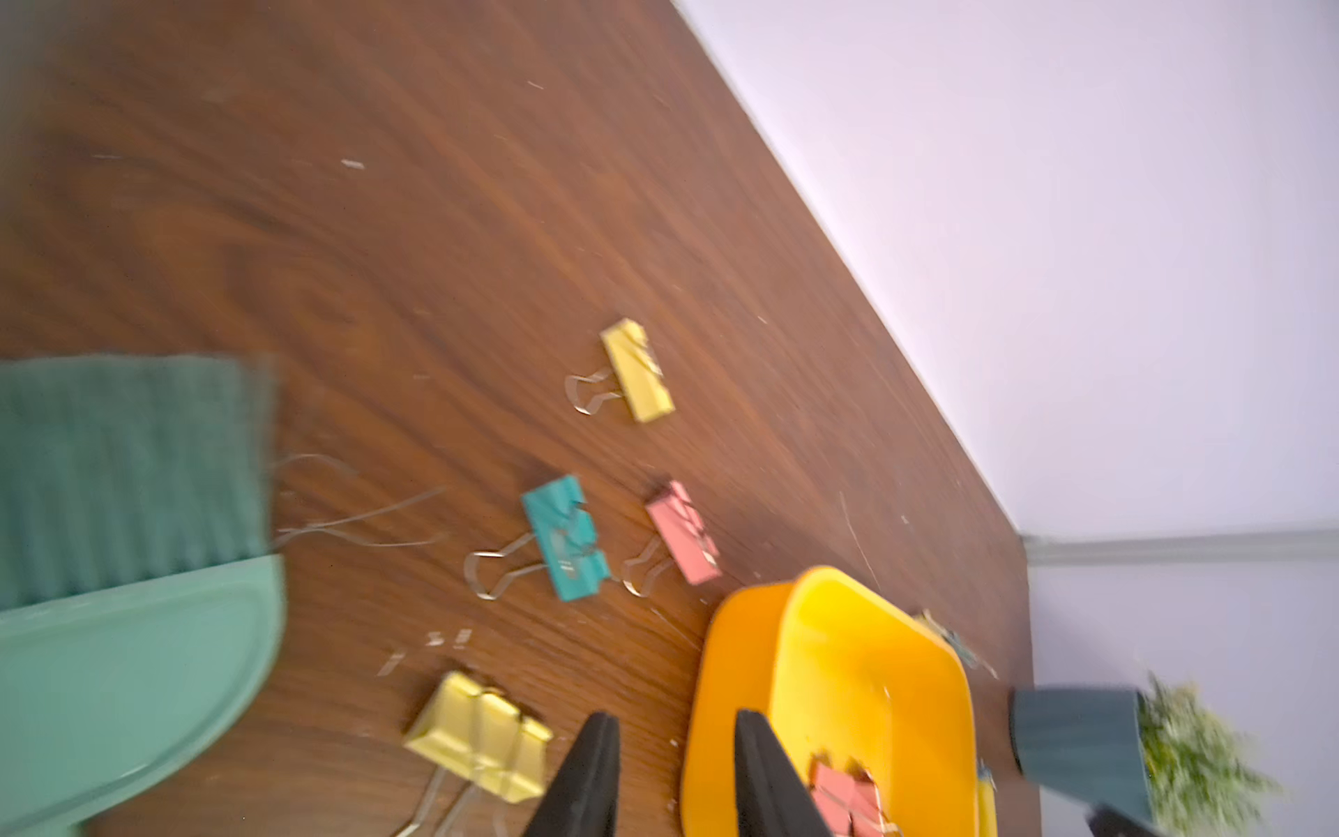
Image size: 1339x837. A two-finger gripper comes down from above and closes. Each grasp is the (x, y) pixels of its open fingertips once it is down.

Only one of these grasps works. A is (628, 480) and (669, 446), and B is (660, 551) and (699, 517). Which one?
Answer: B

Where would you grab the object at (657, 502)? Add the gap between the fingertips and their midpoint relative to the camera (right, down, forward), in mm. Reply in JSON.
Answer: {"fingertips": [[656, 559], [703, 508]], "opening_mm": 48, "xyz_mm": [7, 45, 278]}

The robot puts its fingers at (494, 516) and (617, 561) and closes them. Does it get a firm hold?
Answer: No

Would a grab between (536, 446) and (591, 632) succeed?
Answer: Yes

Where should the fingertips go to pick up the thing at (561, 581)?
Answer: [[540, 471], [591, 603]]

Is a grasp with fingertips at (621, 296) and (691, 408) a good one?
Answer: No

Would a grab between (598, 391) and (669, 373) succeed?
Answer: Yes

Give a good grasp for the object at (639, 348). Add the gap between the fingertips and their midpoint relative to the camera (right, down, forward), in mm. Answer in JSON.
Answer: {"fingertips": [[600, 392], [661, 356]], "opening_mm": 55, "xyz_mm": [-22, -42, 277]}

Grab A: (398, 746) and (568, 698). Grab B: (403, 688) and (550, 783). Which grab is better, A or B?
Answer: B

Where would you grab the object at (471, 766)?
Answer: [[398, 713], [549, 763]]

